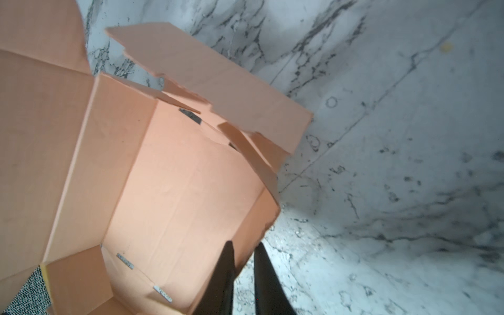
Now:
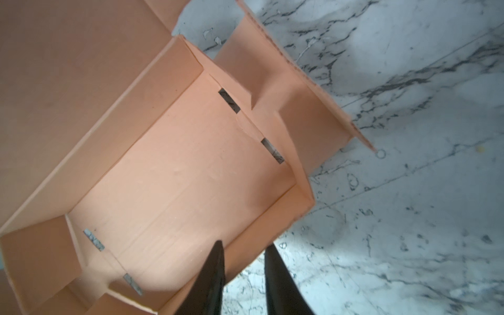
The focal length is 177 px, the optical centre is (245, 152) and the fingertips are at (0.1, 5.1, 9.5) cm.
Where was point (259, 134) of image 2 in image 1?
[224, 138]
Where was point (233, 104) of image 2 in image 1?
[194, 117]
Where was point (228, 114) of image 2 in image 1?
[192, 128]
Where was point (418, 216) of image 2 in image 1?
[398, 156]
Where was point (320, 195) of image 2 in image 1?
[288, 166]
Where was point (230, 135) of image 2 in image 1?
[199, 147]
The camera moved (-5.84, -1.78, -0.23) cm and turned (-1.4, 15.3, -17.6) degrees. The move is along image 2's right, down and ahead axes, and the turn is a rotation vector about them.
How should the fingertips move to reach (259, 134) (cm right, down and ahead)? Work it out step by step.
Match in image 1: (224, 138)
Lens distortion: small
With the camera's turn undone = (224, 138) rotated by (1.4, -15.3, 17.6) degrees = (180, 119)
Shift in x = 180 − 259 = -79 px
Pixels from centre = 180 − 245 = -65 px
Depth = (focal length × move right − pixels from centre × move ahead) / shift = (177 × (-5.84) − (-65) × (-0.23)) / (-79) = (-1033.68 − 14.95) / (-79) = -1048.63 / (-79) = 13.3 cm
Right of the camera = (x − centre x) × depth / focal length = (259 − 245) × 13.3 / 177 = 1.1 cm
Down from the camera = (y − centre y) × depth / focal length = (134 − 152) × 13.3 / 177 = -1.4 cm
From the fingertips = (right, down, depth) − fingertips = (1.1, -1.4, 13.3) − (0.1, 5.1, 9.5) = (1.0, -6.5, 3.8) cm
Between the fingers? no
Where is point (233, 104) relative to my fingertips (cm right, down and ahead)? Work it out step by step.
Match in image 1: (194, 117)
Lens distortion: small
With the camera's turn undone = (194, 117) rotated by (1.4, -15.3, 17.6) degrees = (154, 85)
Shift in x = 154 − 233 = -79 px
Pixels from centre = 154 − 245 = -91 px
Depth = (focal length × move right − pixels from centre × move ahead) / shift = (177 × (-5.84) − (-91) × (-0.23)) / (-79) = (-1033.68 − 20.93) / (-79) = -1054.61 / (-79) = 13.3 cm
Right of the camera ≈ -0.9 cm
Down from the camera ≈ -3.4 cm
From the fingertips = (right, down, depth) − fingertips = (-0.9, -3.4, 13.3) − (0.1, 5.1, 9.5) = (-1.0, -8.5, 3.8) cm
Between the fingers? no
